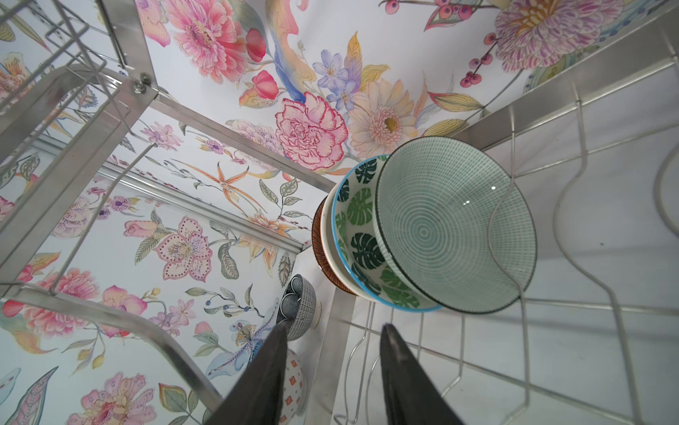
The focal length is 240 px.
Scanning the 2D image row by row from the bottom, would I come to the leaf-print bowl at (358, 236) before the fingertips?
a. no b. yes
a. no
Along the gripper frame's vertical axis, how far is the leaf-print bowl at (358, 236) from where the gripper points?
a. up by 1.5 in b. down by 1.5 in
b. down by 1.5 in
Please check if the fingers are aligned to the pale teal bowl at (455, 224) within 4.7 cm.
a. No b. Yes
a. No
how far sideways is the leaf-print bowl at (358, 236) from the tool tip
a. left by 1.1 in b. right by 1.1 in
b. right by 1.1 in
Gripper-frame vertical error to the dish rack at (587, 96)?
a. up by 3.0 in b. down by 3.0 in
a. up by 3.0 in
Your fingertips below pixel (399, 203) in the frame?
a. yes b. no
a. yes
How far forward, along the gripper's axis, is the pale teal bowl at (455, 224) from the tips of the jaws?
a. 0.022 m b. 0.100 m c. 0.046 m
b. 0.100 m
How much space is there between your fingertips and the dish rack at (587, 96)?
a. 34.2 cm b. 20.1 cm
b. 20.1 cm
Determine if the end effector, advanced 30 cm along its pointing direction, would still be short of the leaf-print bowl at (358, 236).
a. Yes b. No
b. No
